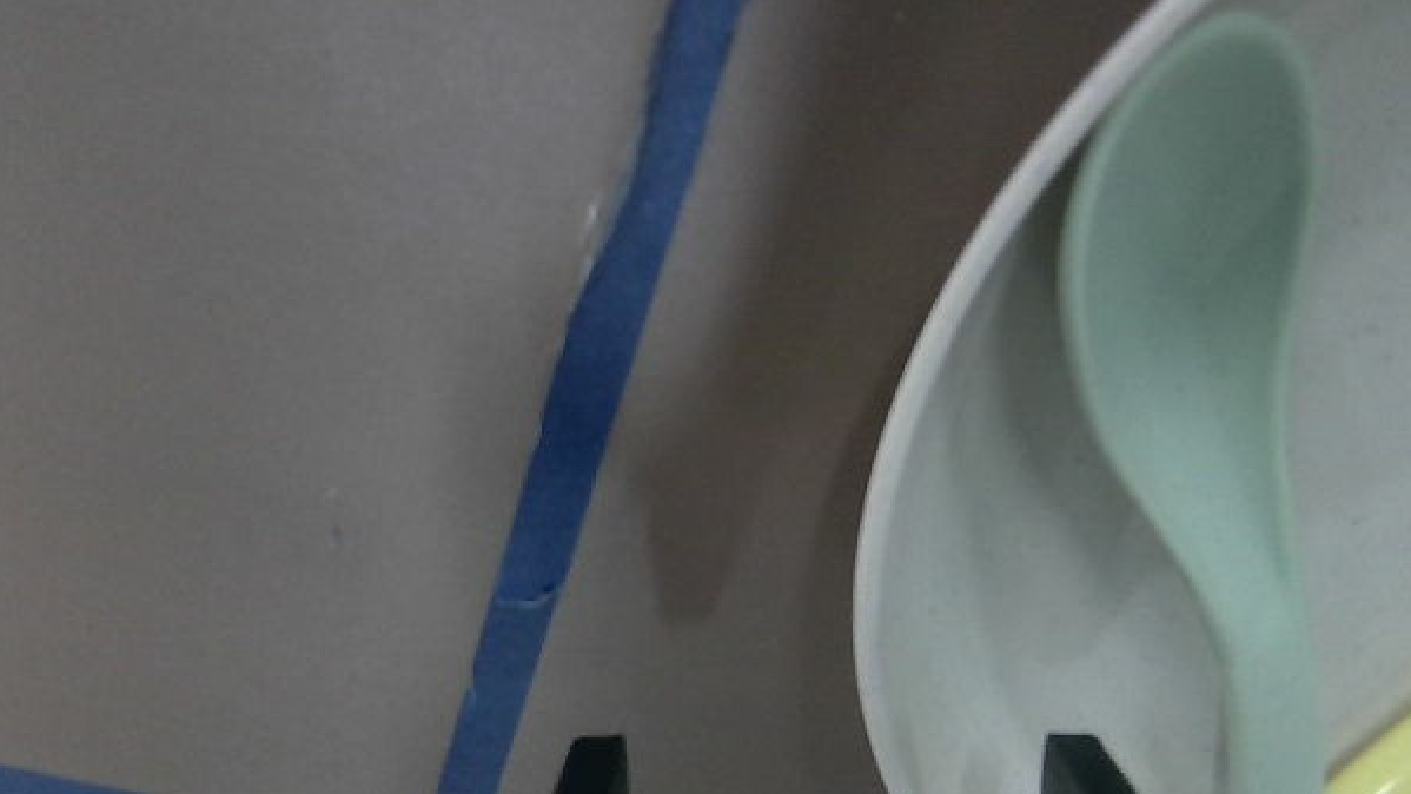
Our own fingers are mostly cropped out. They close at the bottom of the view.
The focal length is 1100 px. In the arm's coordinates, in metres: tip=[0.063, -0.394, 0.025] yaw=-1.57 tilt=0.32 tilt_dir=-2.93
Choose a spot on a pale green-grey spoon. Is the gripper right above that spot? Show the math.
Pale green-grey spoon: at (1193, 184)
Where the gripper would land: (818, 669)
Gap right in the picture ≈ 0.046 m
Gap up in the picture ≈ 0.080 m
Picture right, in the arm's axes = (cos(yaw), sin(yaw)) = (cos(-1.57), sin(-1.57)) = (0.001, -1.000)
Picture up, in the arm's axes = (-sin(yaw), cos(yaw)) = (1.000, 0.001)
Move = gap right × picture right + gap up × picture up = 0.046 × (0.001, -1.000) + 0.080 × (1.000, 0.001) = (0.080, -0.046) m
New position = tip + move = (0.063, -0.394) + (0.080, -0.046) = (0.143, -0.440) m
Length of the move = √(0.080² + (-0.046)²) = 0.092 m
Lined up (within 0.02 m)? 0.092 ≥ 0.02, so no
